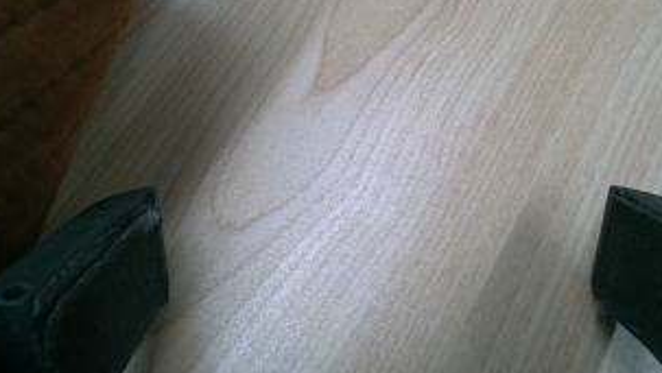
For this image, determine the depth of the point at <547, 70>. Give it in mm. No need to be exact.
That's 124 millimetres.

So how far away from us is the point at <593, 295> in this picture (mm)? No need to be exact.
Roughly 98 millimetres from the viewpoint.

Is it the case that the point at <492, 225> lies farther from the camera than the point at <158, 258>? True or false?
True

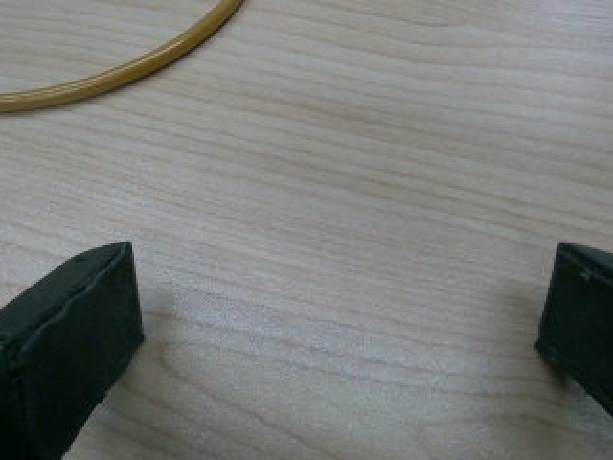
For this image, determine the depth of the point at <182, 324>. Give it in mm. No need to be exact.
That's 101 millimetres.

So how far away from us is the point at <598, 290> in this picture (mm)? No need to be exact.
Roughly 72 millimetres from the viewpoint.

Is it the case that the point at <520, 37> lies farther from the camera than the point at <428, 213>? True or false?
True

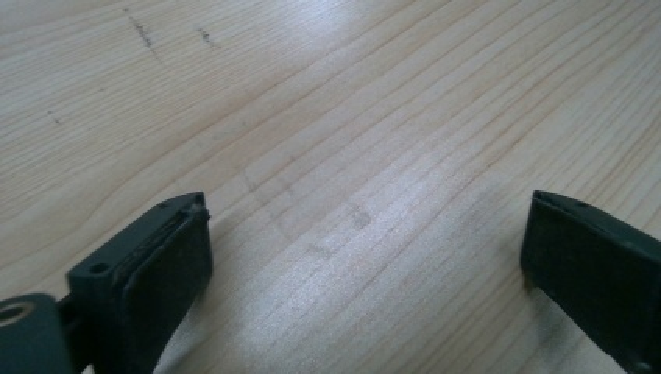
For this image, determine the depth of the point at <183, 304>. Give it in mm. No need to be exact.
That's 78 millimetres.

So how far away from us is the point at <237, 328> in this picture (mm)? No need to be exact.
Roughly 101 millimetres from the viewpoint.

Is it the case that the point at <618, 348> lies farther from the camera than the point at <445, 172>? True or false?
False

